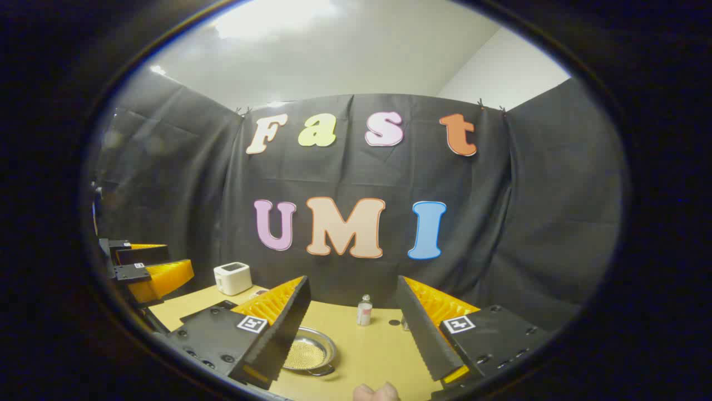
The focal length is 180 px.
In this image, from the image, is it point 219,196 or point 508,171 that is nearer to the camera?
point 508,171

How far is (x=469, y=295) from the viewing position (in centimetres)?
73.8

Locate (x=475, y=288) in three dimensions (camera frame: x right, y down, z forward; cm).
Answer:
(66.6, 53.2, 73.3)

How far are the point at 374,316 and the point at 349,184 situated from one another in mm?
754

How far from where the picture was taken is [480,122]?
0.765 m

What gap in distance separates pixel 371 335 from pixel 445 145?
1.072 m

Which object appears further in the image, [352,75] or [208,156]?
[352,75]

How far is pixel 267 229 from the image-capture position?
0.871 meters

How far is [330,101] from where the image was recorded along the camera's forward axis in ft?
3.024

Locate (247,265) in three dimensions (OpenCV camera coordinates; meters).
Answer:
(-0.637, 0.397, 0.839)

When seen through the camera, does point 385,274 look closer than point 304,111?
Yes

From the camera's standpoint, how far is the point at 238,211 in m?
0.911

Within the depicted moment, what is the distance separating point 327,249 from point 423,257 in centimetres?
46.5

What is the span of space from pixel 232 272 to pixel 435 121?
1402 millimetres

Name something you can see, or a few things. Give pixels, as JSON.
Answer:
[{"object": "little clear bottle", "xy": [364, 310]}, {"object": "bench", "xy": [367, 348]}]

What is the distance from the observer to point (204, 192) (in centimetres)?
82.7

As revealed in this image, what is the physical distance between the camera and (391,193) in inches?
32.26

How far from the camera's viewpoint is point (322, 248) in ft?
2.756
